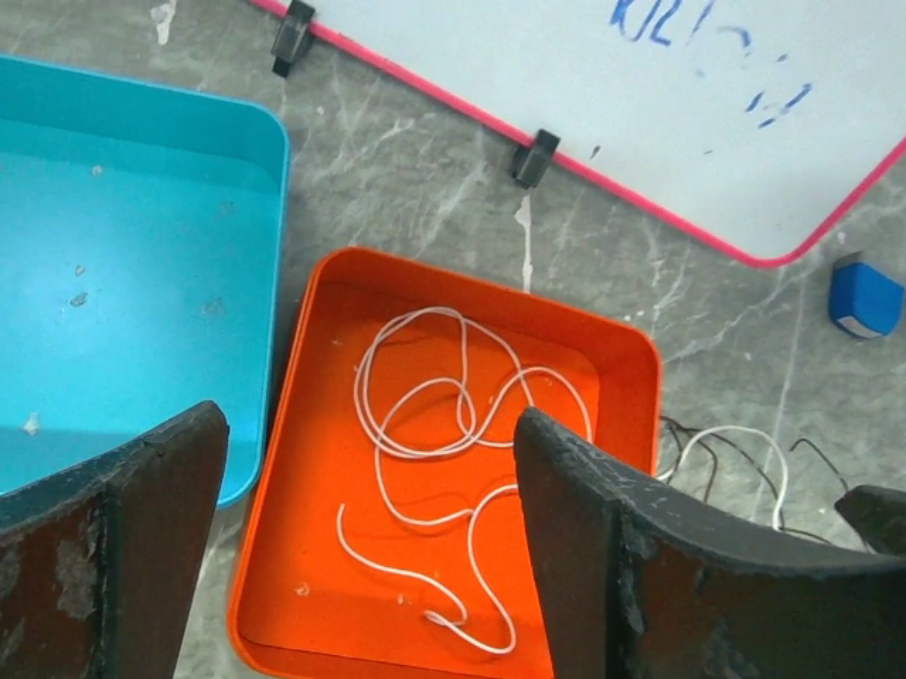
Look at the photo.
[request] Relative to the gripper in the camera image, which side does the small blue block near (864, 293) occupy, left or right? Answer in JSON.
[reply] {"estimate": "right"}
[request] Coming at the small blue block near (864, 293) from the side opposite the gripper: is that from the left or right in the image? Answer in JSON.
[reply] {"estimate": "right"}
